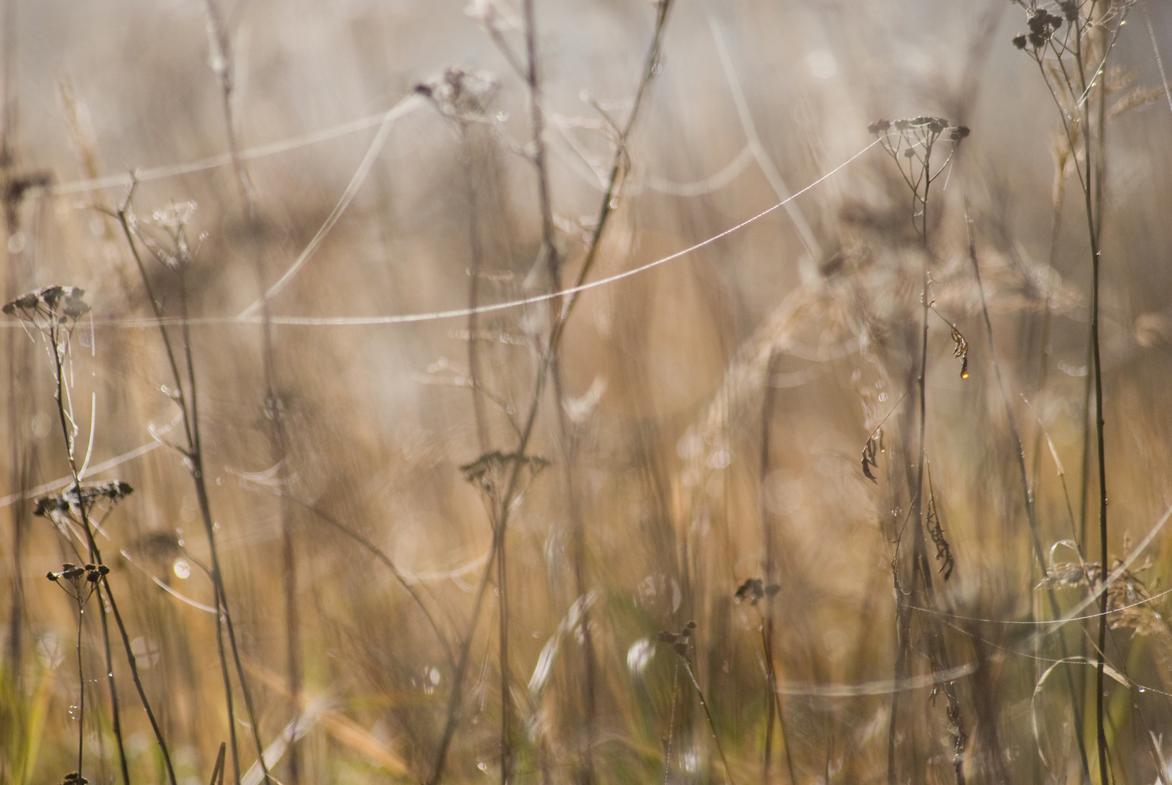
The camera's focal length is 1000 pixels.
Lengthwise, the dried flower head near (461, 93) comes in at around 0.051 m.
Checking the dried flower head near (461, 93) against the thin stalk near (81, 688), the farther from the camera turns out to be the dried flower head.
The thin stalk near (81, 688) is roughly 0.002 m across.
